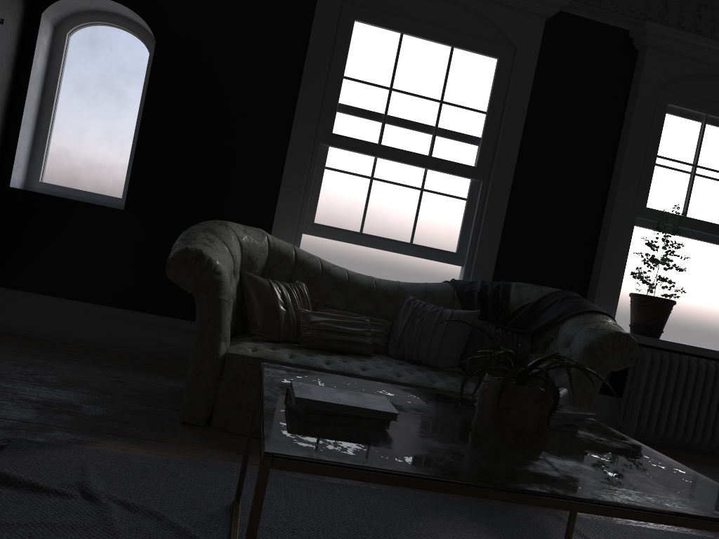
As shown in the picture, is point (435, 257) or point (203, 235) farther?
point (435, 257)

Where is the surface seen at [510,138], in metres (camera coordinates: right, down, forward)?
(1.23, -1.17, 5.09)

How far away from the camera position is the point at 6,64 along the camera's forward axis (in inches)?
174

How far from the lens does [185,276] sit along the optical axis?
3.28m

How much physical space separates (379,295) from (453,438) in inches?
104

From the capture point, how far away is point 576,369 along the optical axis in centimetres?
370

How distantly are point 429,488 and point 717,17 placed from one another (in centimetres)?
569

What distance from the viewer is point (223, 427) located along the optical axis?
335 centimetres

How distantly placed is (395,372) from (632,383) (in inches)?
105

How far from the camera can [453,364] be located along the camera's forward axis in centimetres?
410

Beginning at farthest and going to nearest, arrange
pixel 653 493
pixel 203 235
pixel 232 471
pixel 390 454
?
pixel 203 235
pixel 232 471
pixel 653 493
pixel 390 454

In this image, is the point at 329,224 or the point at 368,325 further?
the point at 329,224

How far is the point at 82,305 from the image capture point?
4.77 m

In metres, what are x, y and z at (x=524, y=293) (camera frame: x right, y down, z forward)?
(1.18, 0.08, 4.44)

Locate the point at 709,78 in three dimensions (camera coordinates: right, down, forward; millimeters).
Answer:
(3034, -1766, 5396)

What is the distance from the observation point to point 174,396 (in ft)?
12.6

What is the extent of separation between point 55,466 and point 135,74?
3.62 metres

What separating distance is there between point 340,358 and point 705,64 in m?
4.18

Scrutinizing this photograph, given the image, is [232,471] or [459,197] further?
[459,197]

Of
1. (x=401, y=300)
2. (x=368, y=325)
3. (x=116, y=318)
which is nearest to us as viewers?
(x=368, y=325)

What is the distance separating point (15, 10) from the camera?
14.4 ft

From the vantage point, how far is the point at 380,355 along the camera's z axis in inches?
164

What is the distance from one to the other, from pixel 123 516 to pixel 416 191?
11.8 ft
